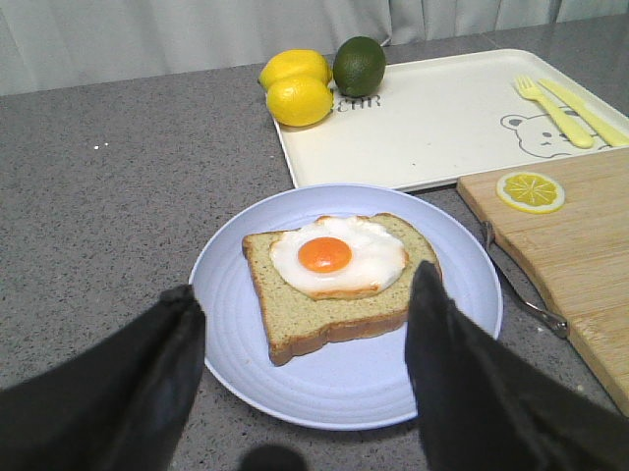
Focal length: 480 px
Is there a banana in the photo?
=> No, there is no banana in view.
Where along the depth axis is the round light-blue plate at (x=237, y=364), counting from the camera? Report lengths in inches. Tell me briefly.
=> Approximately 12.6 inches.
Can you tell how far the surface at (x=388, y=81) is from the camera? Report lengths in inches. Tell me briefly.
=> I'd say 25.7 inches.
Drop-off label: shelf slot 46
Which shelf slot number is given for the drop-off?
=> Slot 46
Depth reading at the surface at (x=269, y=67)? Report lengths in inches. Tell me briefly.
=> I'd say 23.1 inches.
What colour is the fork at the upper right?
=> Pale yellow
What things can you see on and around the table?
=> Plate, bread with fried egg, lemons, avocado, white tray, yellow fork, wooden board, lemon slice, metal utensil
